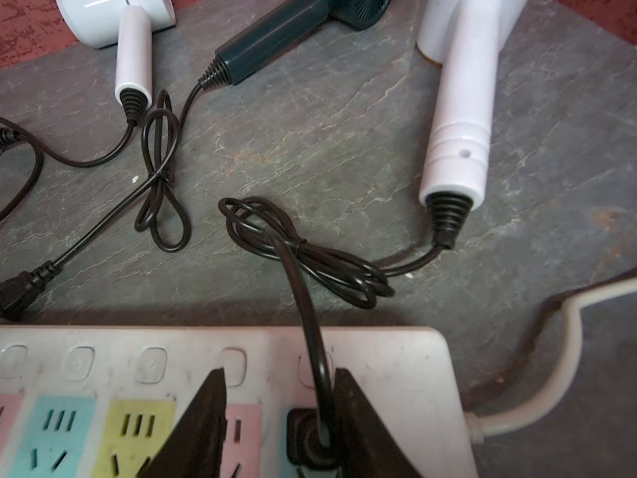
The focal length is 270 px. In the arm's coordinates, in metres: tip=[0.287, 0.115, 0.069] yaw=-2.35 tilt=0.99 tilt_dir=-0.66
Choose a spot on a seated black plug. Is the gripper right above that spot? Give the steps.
Seated black plug: pixel (301, 434)
Spot straight below the gripper: (293, 389)
Error right in the image ≈ 0.004 m
Error up in the image ≈ -0.016 m
Image right, in the arm's axes = (cos(yaw), sin(yaw)) = (cos(-2.35), sin(-2.35)) = (-0.703, -0.711)
Image up, in the arm's axes = (-sin(yaw), cos(yaw)) = (0.711, -0.703)
Move = error right · image right + error up · image up = 0.004 · (-0.703, -0.711) + (-0.016) · (0.711, -0.703) = (-0.014, 0.008) m
New position = tip + move = (0.287, 0.115) + (-0.014, 0.008) = (0.273, 0.123) m
Length of the move = √((-0.014)² + 0.008²) = 0.016 m
Lined up (within 0.02 m)? 0.016 < 0.02, so yes
